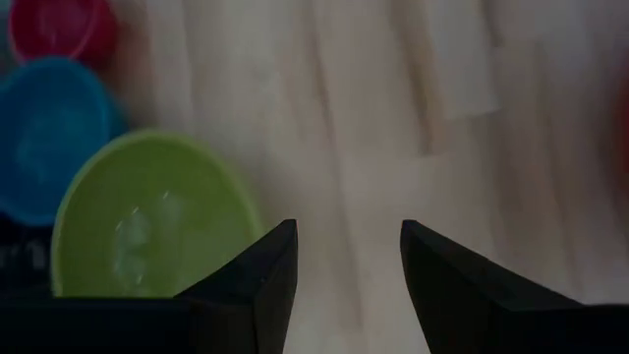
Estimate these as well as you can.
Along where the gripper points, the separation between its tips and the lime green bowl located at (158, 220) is 0.19 meters.
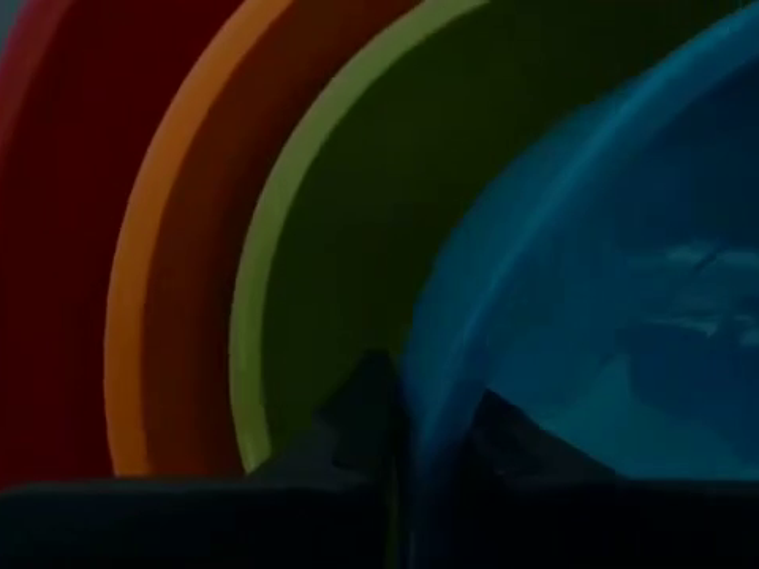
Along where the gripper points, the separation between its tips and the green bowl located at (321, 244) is 0.01 meters.
